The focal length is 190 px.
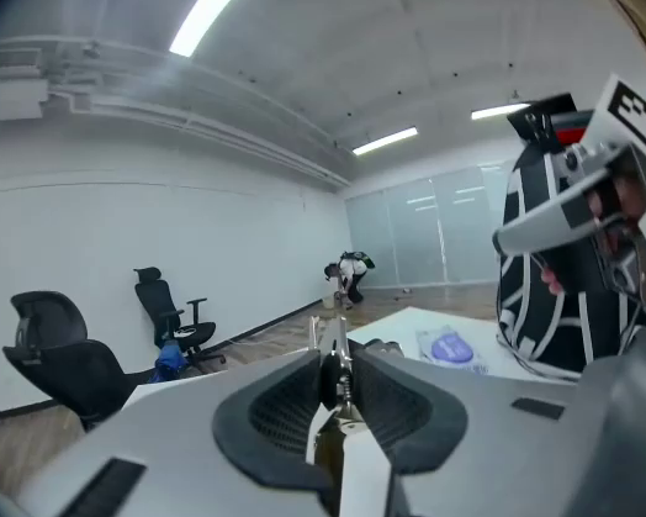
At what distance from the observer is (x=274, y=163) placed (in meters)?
3.257

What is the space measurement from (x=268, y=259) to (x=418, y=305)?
8.549 ft

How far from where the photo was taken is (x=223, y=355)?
188.9cm

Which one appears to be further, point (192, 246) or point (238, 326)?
point (238, 326)

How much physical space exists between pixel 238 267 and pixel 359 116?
3.698 m

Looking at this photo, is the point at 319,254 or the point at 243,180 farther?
the point at 319,254

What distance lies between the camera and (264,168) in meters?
3.063

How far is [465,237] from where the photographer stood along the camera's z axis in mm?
3217

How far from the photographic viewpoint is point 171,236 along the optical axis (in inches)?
72.58

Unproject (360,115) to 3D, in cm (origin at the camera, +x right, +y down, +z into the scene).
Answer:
(73.4, -297.1, 326.3)

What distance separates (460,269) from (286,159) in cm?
401.3

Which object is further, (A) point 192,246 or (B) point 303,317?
(B) point 303,317

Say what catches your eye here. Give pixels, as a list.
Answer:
- clip (338, 336)

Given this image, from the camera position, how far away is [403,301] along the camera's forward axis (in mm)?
3168

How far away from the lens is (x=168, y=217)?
5.945ft

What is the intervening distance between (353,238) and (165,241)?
3979 millimetres

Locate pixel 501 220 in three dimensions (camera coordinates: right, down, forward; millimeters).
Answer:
(3512, -796, 2745)

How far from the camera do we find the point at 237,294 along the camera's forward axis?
2460 mm
